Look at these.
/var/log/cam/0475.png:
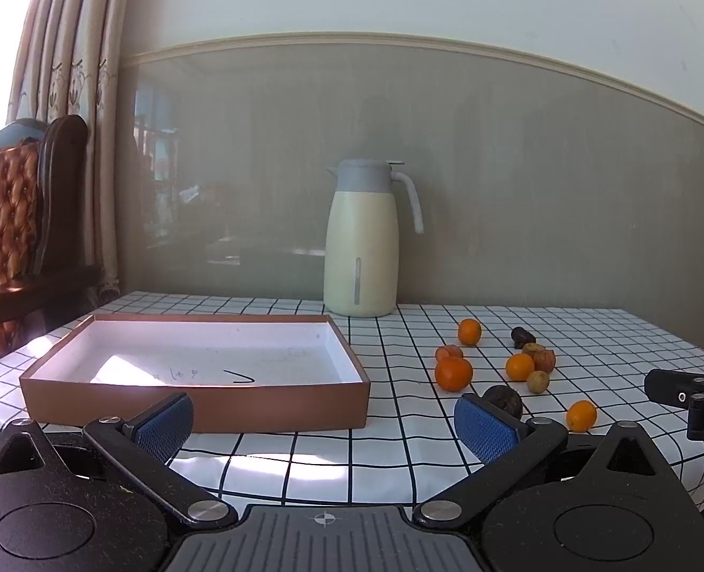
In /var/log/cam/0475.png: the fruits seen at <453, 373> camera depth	416 mm
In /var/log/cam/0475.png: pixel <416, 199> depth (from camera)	681 mm
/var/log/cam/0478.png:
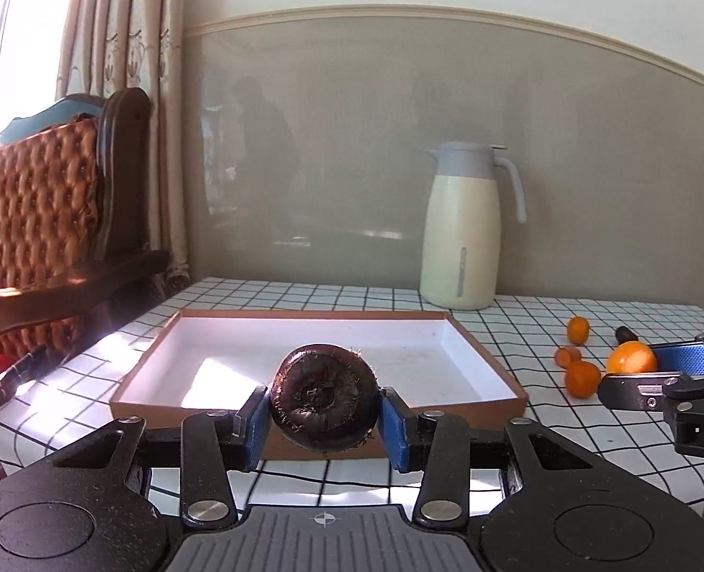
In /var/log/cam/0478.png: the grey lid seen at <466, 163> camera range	594 mm
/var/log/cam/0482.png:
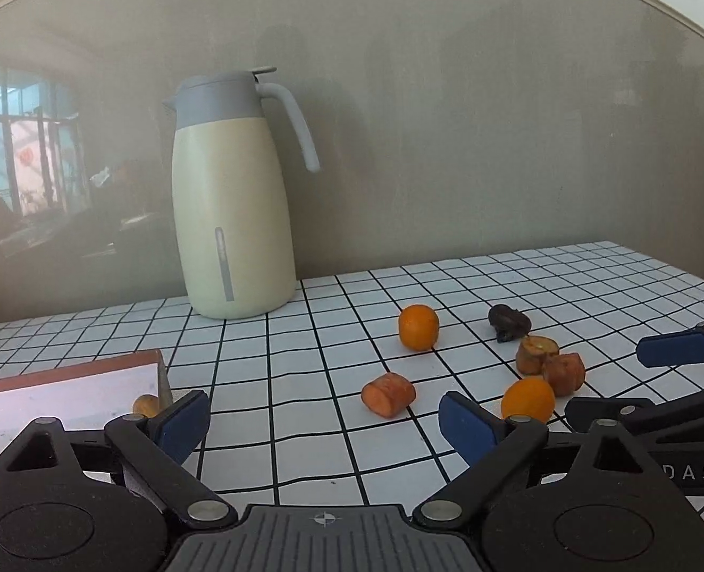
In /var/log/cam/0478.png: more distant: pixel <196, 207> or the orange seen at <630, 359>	pixel <196, 207>
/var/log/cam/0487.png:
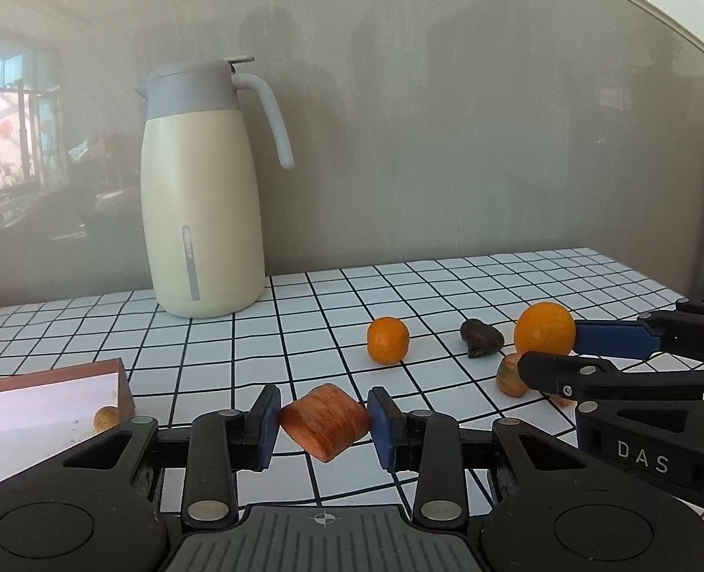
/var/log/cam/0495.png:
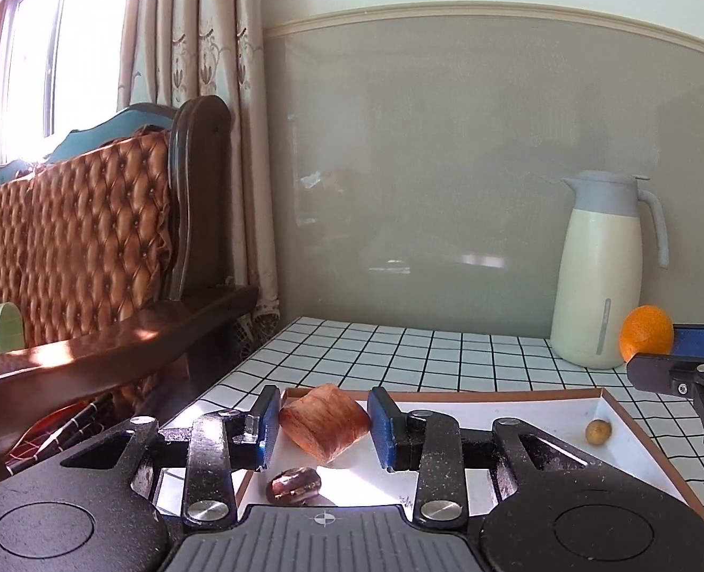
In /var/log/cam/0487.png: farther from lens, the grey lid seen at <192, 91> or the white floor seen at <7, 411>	the grey lid
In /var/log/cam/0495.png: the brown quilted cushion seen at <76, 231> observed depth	619 mm
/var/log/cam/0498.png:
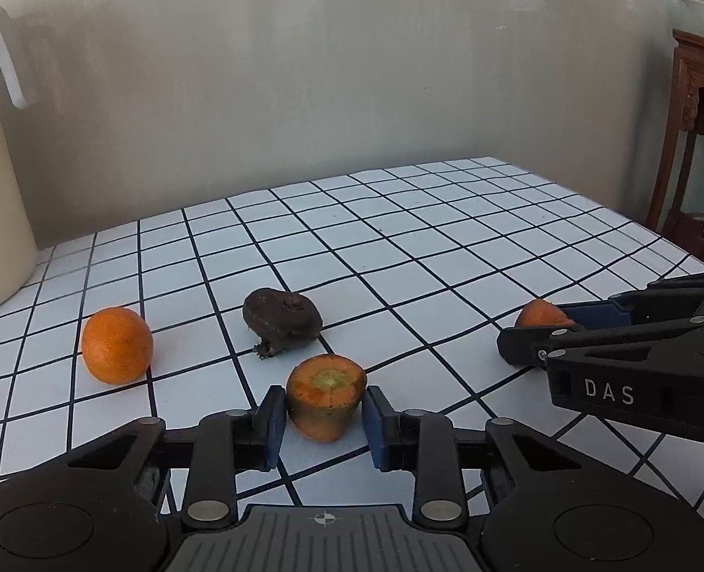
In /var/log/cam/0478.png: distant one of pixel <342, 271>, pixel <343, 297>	pixel <342, 271>
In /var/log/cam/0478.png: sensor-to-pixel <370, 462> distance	283 mm
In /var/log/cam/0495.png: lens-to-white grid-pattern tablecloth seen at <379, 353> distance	567 mm
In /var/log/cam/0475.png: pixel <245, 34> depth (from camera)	735 mm
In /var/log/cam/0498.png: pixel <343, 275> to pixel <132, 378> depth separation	97 mm
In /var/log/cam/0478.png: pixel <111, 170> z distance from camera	607 mm
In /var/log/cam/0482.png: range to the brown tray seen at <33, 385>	227 mm
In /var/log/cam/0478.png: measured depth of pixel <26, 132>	646 mm
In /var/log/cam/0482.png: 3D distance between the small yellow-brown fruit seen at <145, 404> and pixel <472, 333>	286 mm
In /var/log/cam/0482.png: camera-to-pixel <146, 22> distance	416 mm
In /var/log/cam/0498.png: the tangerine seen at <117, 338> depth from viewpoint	163 mm
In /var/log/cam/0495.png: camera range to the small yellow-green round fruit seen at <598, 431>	315 mm
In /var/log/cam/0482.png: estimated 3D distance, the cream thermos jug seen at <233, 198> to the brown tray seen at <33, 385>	263 mm
